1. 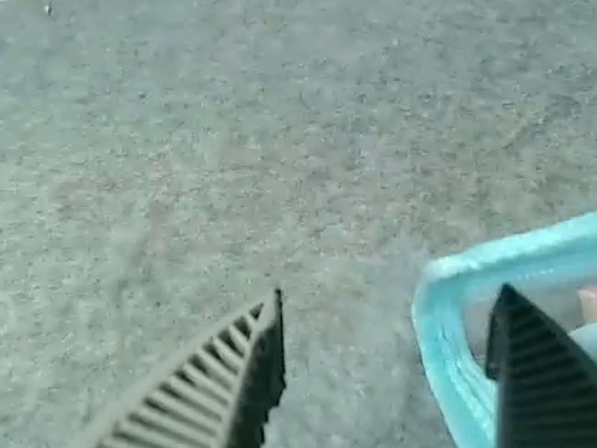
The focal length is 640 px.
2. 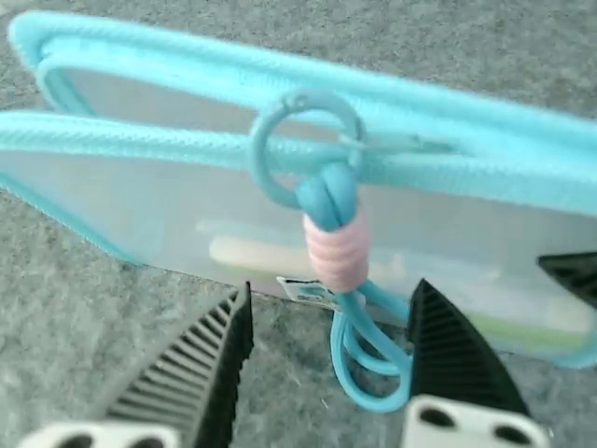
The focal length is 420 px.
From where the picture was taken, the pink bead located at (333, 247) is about 3.7 inches away.
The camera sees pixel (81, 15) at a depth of 12.8 inches.
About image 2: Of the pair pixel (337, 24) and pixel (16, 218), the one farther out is pixel (337, 24).
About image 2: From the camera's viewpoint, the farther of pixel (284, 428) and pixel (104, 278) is pixel (104, 278).
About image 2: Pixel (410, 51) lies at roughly 10.8 inches from the camera.
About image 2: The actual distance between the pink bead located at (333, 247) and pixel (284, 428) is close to 4.5 inches.
